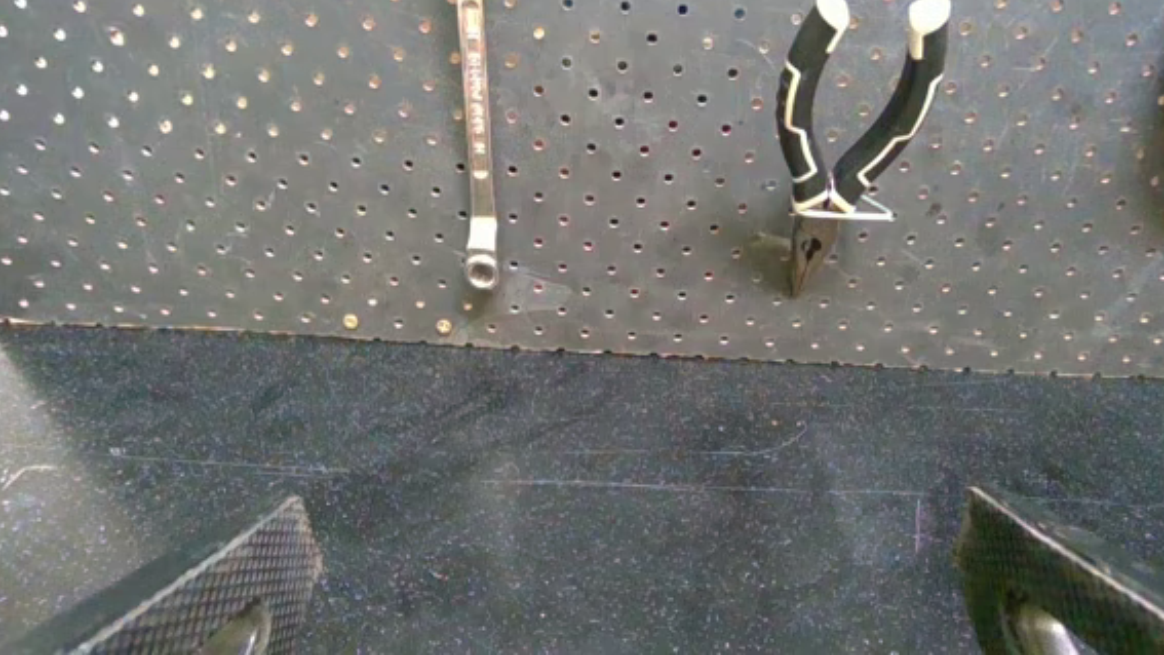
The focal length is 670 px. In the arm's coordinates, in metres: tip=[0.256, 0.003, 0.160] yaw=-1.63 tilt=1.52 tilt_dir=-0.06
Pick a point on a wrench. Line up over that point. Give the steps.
Wrench: pixel (471, 103)
Going straight down, the gripper lands: below the image
Offset right in the image ≈ -0.085 m
Offset up in the image ≈ 0.245 m
Image right, in the arm's axes = (cos(yaw), sin(yaw)) = (cos(-1.63), sin(-1.63)) = (-0.059, -0.998)
Image up, in the arm's axes = (-sin(yaw), cos(yaw)) = (0.998, -0.059)
Move = offset right × image right + offset up × image up = -0.085 × (-0.059, -0.998) + 0.245 × (0.998, -0.059) = (0.250, 0.070) m
New position = tip + move = (0.256, 0.003) + (0.250, 0.070) = (0.506, 0.073) m
Length of the move = √(0.250² + 0.070²) = 0.260 m
Lined up to begin with (within 0.02 m)? 0.260 ≥ 0.02, so no
